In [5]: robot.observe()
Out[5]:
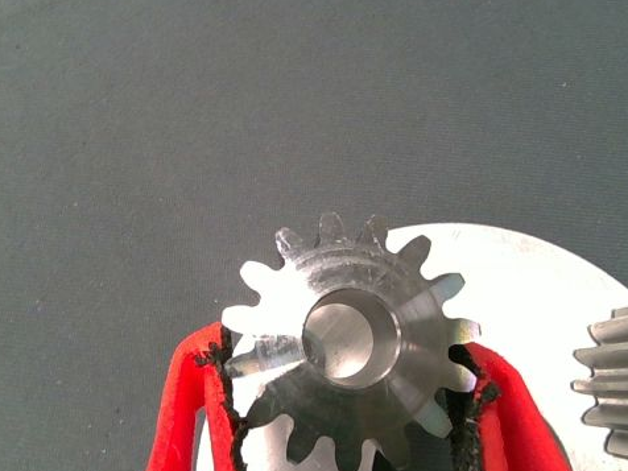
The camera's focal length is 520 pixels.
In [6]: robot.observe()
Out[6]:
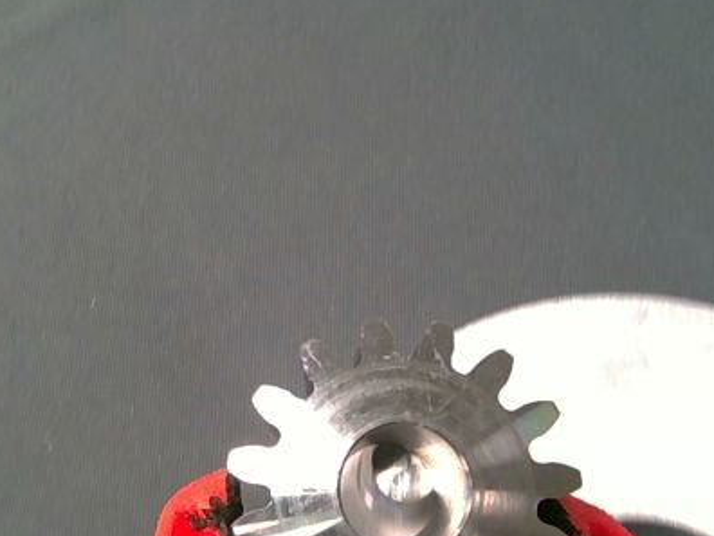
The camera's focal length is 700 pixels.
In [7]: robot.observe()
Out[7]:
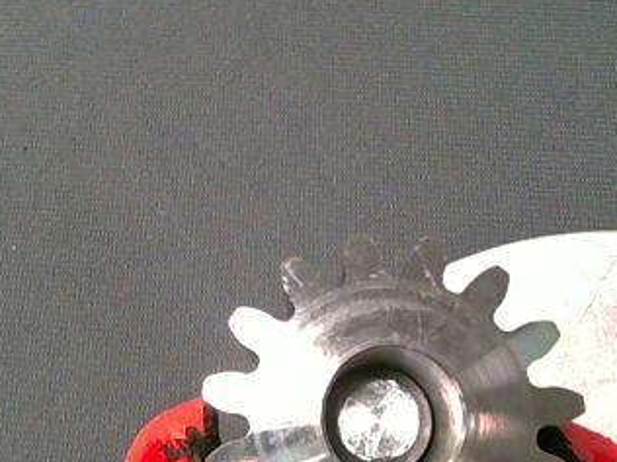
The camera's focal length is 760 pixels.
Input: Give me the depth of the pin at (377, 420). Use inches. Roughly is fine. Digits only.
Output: 3
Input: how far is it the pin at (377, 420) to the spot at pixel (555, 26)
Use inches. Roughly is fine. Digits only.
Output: 4
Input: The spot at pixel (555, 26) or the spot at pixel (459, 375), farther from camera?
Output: spot at pixel (555, 26)
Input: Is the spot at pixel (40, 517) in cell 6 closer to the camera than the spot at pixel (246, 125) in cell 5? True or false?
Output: true
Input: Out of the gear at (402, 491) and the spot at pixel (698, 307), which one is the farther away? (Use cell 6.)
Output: spot at pixel (698, 307)
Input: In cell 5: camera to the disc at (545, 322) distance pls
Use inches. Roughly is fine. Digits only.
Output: 5
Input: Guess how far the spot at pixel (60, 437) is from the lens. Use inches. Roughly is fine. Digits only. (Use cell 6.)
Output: 5
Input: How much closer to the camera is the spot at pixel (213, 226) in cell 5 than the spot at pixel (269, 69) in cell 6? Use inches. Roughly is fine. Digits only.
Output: 1
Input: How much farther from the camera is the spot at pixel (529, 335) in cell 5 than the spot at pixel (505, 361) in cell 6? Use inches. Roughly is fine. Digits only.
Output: 2
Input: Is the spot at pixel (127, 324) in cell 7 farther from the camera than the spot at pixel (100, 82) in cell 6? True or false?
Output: false
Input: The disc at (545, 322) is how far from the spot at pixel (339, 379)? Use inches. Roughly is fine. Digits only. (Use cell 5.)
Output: 3
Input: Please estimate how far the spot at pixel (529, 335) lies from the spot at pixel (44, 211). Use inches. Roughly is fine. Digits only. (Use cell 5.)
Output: 6
